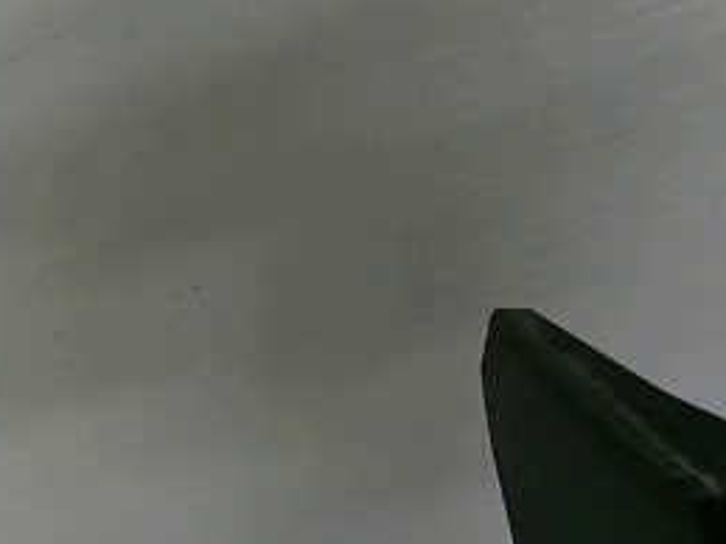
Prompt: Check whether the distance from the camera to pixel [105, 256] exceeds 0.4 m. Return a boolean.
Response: false

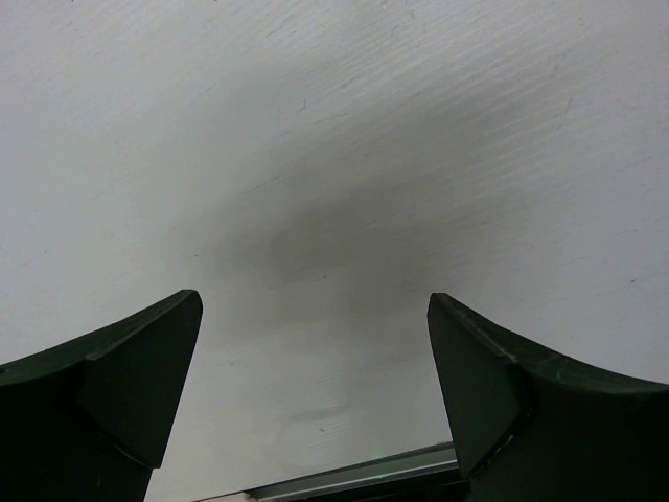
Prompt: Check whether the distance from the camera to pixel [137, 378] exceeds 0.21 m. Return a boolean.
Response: false

